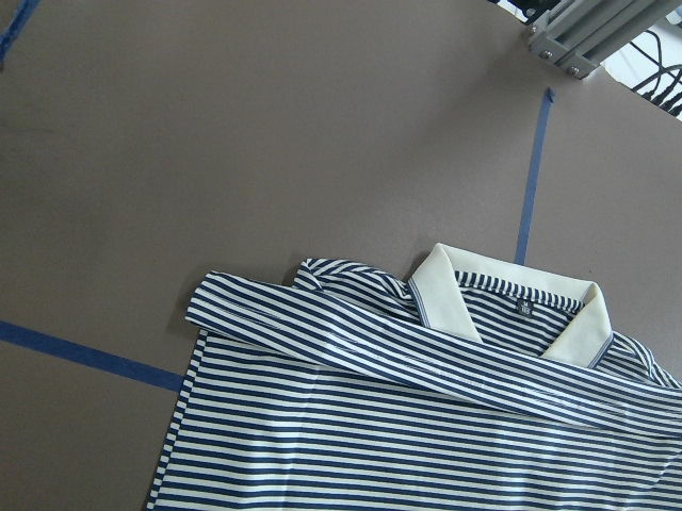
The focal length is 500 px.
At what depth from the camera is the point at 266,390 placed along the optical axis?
0.308m

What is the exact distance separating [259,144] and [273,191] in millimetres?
36

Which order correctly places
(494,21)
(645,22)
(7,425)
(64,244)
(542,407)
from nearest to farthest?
(7,425)
(64,244)
(542,407)
(645,22)
(494,21)

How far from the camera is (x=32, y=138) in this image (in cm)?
30.3

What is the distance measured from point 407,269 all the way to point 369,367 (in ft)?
0.282

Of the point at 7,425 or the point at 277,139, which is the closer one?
the point at 7,425

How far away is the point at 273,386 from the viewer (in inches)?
12.19

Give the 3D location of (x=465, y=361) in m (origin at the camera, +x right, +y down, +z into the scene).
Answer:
(0.089, 0.074, 0.357)

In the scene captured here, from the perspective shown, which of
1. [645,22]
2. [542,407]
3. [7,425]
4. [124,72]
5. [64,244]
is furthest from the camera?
[645,22]

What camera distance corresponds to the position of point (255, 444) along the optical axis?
0.302 m

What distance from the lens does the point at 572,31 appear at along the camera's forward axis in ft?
1.429

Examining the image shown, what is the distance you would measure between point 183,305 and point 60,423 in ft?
0.303

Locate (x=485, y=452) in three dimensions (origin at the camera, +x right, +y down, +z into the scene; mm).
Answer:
(103, 139, 353)

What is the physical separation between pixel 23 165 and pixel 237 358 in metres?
0.174

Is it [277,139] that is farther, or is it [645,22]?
[645,22]

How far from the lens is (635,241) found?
0.465 metres

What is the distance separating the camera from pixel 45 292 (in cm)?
28.6

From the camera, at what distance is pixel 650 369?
42.4cm

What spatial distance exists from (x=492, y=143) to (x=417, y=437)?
253mm

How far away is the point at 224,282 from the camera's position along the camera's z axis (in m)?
0.313

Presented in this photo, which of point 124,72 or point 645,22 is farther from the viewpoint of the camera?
point 645,22

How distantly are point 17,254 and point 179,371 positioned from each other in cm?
11.5

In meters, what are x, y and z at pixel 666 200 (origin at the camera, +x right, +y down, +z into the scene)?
(0.324, -0.058, 0.493)
